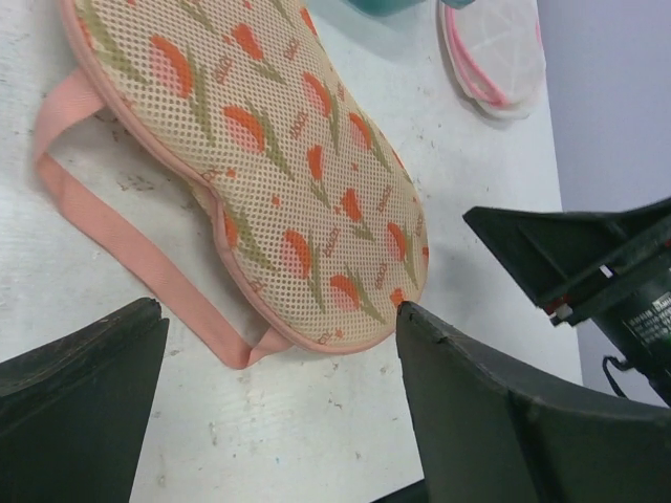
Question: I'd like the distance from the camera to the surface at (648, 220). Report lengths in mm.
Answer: 277 mm

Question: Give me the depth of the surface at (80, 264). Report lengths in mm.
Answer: 225 mm

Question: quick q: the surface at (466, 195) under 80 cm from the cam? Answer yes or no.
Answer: Yes

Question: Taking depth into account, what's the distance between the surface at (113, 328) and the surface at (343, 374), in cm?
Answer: 25.9 cm

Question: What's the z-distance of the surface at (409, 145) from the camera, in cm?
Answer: 44.9 cm

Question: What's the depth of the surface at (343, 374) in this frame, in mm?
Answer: 347 mm

